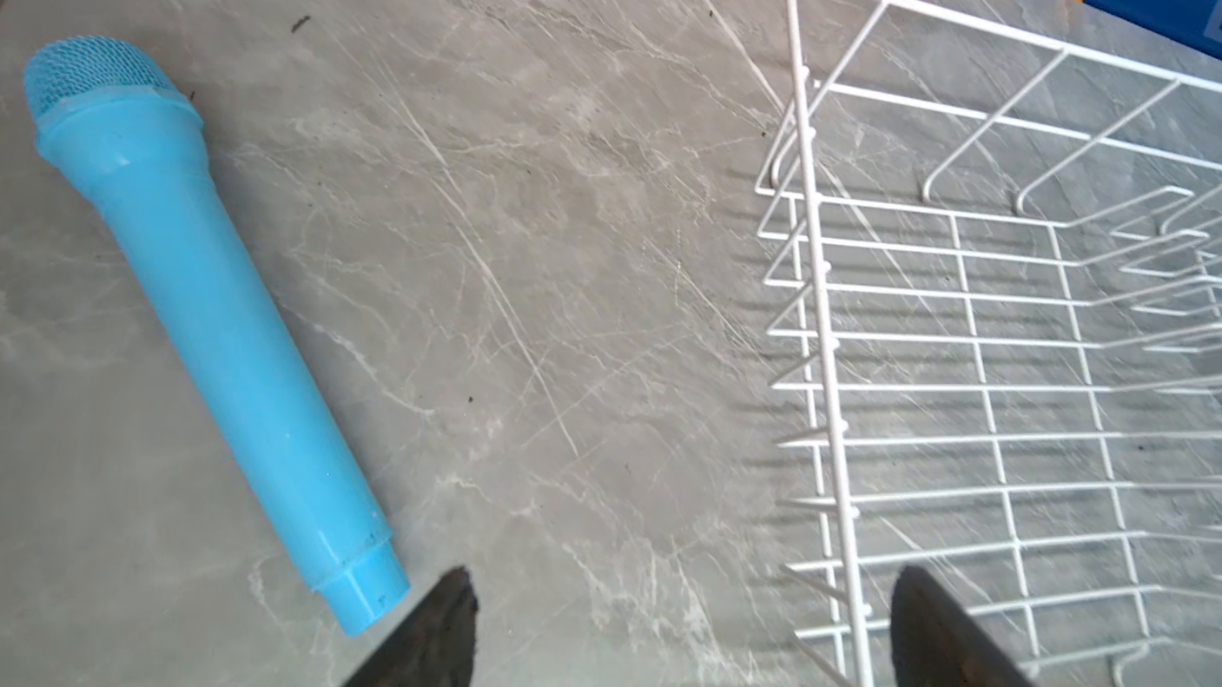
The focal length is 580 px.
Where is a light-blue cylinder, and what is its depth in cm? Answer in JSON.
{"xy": [119, 130], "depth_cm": 21.2}
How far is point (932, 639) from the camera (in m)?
0.080
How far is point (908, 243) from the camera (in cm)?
37.2
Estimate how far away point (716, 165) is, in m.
0.345
